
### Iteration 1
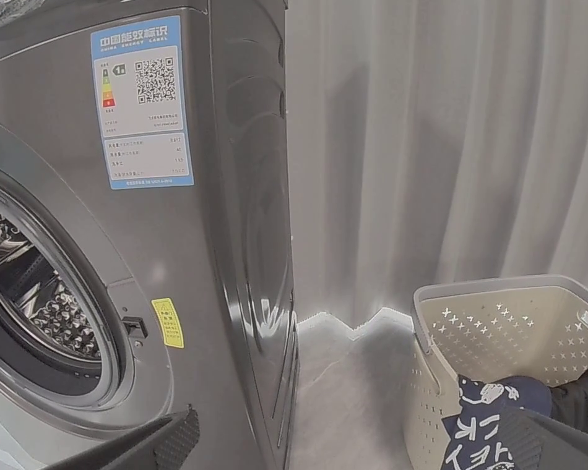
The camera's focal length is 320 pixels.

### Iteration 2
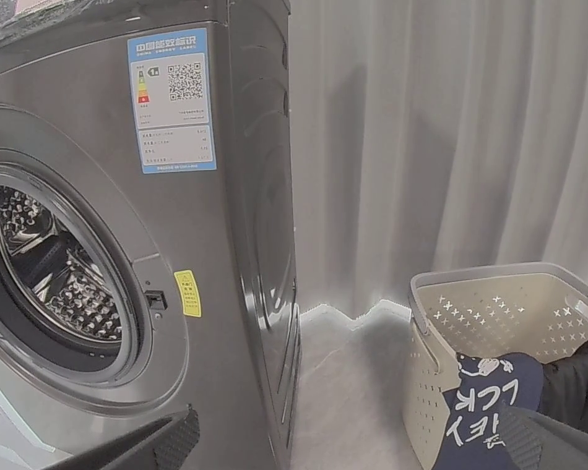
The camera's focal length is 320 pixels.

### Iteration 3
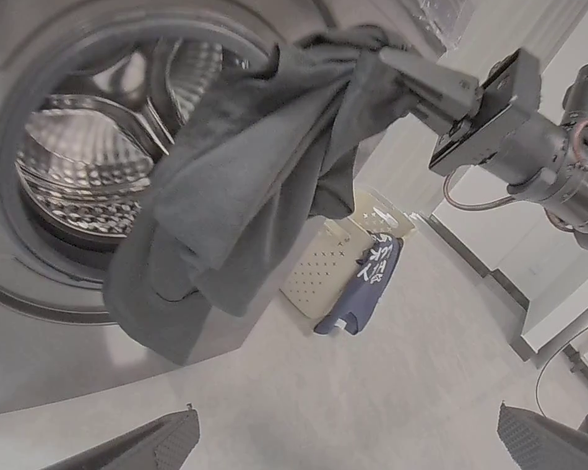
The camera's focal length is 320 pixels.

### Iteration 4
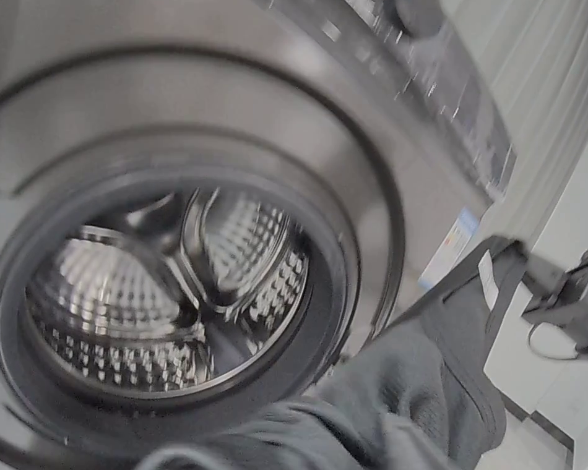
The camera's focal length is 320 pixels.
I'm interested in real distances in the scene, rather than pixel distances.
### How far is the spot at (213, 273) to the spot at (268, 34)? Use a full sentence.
The actual distance between the spot at (213, 273) and the spot at (268, 34) is close to 473 mm.

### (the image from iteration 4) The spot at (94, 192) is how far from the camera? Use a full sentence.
The spot at (94, 192) has a depth from the camera of 182 mm.

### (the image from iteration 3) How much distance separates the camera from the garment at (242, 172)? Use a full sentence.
The camera is separated from the garment at (242, 172) by 177 mm.

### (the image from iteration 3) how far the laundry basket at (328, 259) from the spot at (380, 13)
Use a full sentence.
As the crow flies, the laundry basket at (328, 259) to the spot at (380, 13) is 646 mm.

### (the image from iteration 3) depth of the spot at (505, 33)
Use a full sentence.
From where the picture was taken, the spot at (505, 33) is about 1292 mm away.

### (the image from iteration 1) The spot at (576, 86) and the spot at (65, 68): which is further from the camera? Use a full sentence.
Comparing how far the spot at (576, 86) and the spot at (65, 68) are from the camera, the farther is the spot at (576, 86).

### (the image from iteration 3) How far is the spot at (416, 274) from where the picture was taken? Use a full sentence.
The scene depth at the spot at (416, 274) is 1671 mm.

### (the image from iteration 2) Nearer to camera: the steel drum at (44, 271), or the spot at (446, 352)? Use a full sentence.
Out of the steel drum at (44, 271) and the spot at (446, 352), closest to the camera is the spot at (446, 352).

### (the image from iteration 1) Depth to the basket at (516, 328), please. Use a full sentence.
The depth of the basket at (516, 328) is 561 mm.

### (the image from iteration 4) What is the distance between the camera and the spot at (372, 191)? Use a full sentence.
The distance from the camera to the spot at (372, 191) comes out to 288 mm.

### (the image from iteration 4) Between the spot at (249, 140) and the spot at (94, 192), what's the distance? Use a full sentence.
The spot at (249, 140) and the spot at (94, 192) sit about 105 mm from each other.

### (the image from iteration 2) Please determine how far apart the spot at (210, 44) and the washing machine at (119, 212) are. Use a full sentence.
A straight line from the spot at (210, 44) to the washing machine at (119, 212) would be 173 mm long.

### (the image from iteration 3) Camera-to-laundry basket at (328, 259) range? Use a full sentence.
The laundry basket at (328, 259) lies at roughly 865 mm from the camera.

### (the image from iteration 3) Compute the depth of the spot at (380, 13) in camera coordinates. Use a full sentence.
The camera is separated from the spot at (380, 13) by 296 mm.

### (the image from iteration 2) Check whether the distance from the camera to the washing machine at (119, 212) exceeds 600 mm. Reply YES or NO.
NO

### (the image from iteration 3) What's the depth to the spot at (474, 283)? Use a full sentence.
The depth of the spot at (474, 283) is 2095 mm.

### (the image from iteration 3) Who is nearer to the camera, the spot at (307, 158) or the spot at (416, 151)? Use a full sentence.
Weighing the spot at (307, 158) against the spot at (416, 151) for camera distance, the nearer is the spot at (307, 158).

